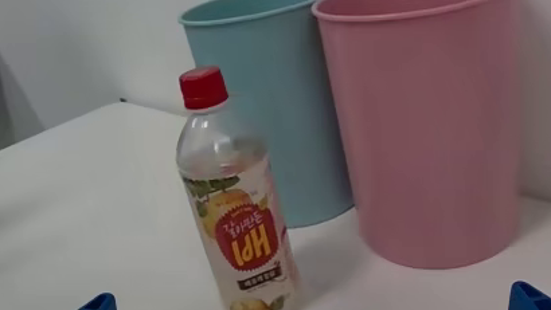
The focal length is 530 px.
Of the red cap at column 202, row 86 and the bottle, which is smaller once you account for perspective?
[A] the bottle
[B] the red cap
B
Ignoring horizontal offset, is the pink bin at column 426, row 98 down or up from the bottle in the frame?
[A] up
[B] down
A
Direction in the image for moving the bottle to the red cap at column 202, row 86? Select up or down.
[A] down
[B] up
B
Going by the photo, to move the pink bin at column 426, row 98 to where the red cap at column 202, row 86 is, would you go right or left?
[A] right
[B] left
B
The pink bin at column 426, row 98 is the destination. Which way should the light blue bin at column 272, row 59 be pushed: left or right?
[A] left
[B] right
B
